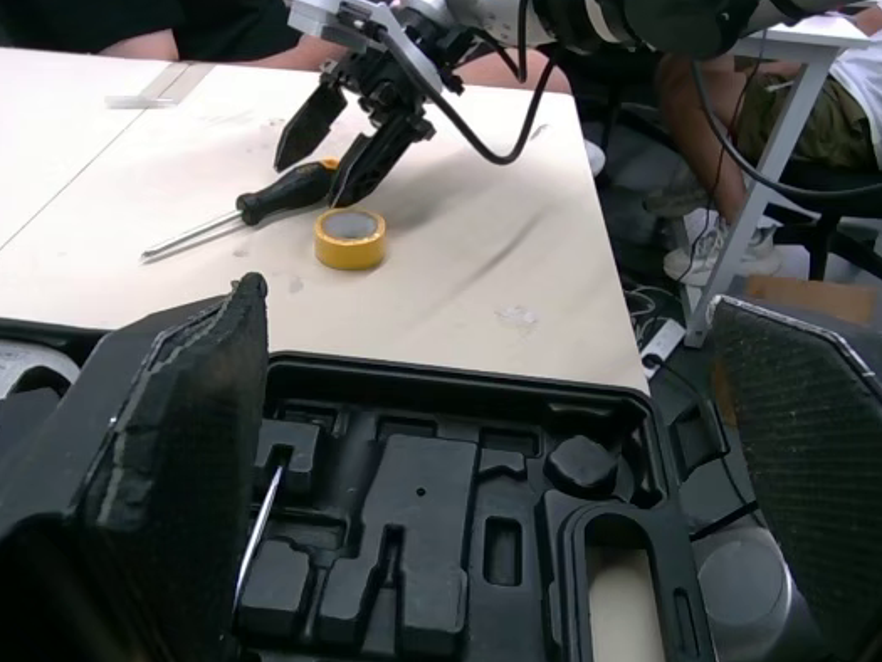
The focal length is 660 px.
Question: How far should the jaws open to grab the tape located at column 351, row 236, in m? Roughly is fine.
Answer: About 0.04 m.

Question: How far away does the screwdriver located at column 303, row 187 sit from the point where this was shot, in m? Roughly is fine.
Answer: About 0.45 m.

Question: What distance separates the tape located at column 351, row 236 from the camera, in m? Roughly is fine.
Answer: About 0.41 m.

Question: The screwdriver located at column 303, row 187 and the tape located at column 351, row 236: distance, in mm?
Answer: About 69 mm.

